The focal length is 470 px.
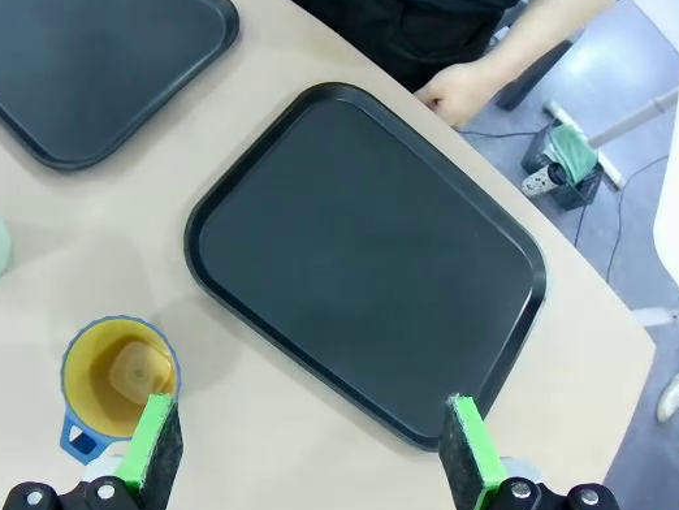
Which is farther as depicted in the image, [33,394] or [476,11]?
[476,11]

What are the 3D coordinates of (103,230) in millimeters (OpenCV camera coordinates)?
(-212, -23, 386)

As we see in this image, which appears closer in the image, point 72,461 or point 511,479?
point 511,479

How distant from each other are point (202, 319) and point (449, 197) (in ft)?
0.94

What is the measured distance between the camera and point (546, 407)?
487 mm

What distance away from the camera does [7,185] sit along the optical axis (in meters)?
0.36

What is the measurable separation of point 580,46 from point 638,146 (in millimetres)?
579

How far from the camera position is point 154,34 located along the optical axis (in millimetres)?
436

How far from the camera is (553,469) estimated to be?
47.5cm

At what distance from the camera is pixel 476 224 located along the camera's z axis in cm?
50.1

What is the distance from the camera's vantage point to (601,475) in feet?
1.63

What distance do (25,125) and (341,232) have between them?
0.34 metres

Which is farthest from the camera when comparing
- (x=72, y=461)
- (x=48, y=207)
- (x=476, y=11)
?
(x=476, y=11)

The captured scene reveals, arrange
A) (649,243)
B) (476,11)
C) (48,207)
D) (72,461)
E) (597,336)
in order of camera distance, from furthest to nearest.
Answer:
(649,243) > (597,336) > (476,11) > (48,207) > (72,461)

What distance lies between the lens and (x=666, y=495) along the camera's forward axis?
1652 mm

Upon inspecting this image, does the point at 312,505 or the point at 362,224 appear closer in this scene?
the point at 312,505

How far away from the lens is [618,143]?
193.5 centimetres

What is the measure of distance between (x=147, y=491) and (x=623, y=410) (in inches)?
24.77

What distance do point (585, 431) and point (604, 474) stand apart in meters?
0.08

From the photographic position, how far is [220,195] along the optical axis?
416 mm

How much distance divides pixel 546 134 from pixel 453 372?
59.40 inches

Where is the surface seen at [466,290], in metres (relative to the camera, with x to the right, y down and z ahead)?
(0.133, 0.037, 0.479)

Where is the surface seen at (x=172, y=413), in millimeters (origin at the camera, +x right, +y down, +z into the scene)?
(-47, 45, 123)
